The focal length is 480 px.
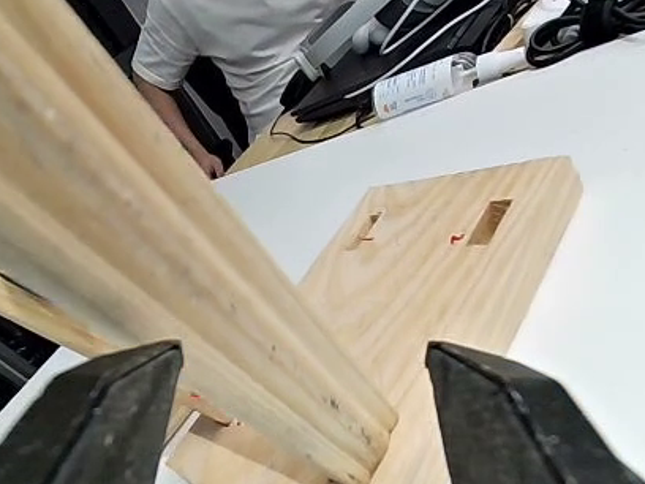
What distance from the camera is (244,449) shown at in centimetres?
21.7

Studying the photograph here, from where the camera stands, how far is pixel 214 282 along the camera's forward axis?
119mm

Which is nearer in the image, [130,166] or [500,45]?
[130,166]

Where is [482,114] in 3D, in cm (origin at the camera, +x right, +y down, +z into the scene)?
(13.0, -10.1, 42.1)

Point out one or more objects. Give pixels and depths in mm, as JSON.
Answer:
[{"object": "seat board", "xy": [435, 285], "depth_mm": 239}]

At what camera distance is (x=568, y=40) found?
1.413 ft

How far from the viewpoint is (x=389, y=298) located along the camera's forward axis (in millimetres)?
250

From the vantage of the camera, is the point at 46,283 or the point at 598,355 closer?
the point at 46,283

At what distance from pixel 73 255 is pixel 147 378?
1.25 inches

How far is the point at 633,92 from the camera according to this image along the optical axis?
13.13 inches

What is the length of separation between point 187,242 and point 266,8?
1211mm

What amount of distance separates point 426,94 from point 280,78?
0.861 m

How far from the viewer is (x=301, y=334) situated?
0.148 m

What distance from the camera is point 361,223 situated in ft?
1.053

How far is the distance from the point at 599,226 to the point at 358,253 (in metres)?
0.127

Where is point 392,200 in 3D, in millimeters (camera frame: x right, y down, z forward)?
(45, -26, 321)

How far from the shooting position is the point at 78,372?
0.071m

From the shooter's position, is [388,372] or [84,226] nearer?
[84,226]
